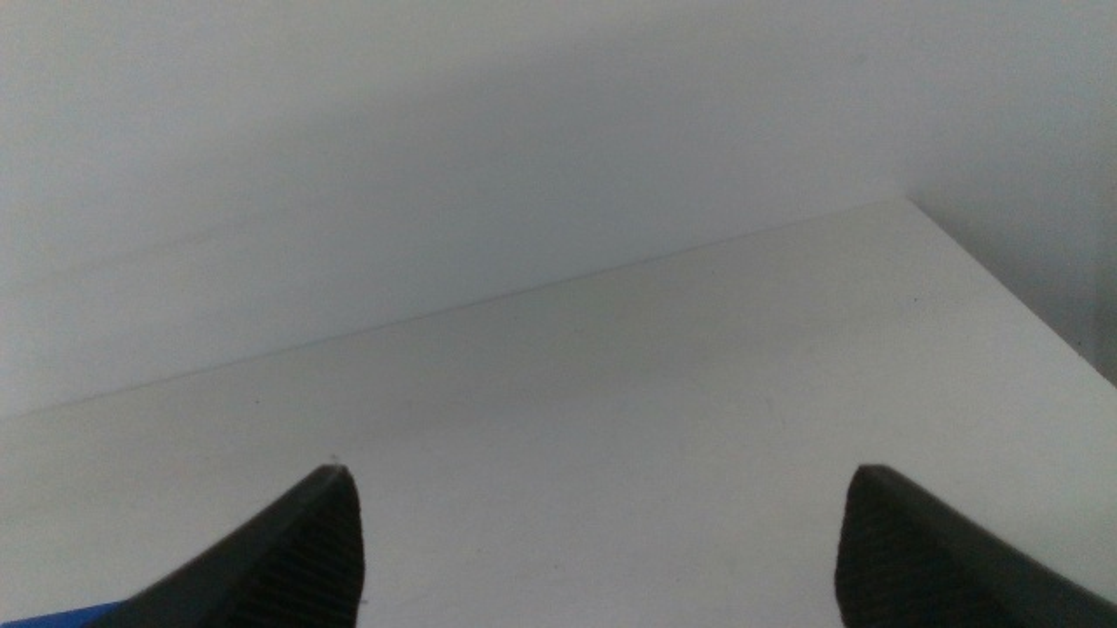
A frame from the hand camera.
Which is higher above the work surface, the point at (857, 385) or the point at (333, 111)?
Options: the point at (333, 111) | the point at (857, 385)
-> the point at (333, 111)
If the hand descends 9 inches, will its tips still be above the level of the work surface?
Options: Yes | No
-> No
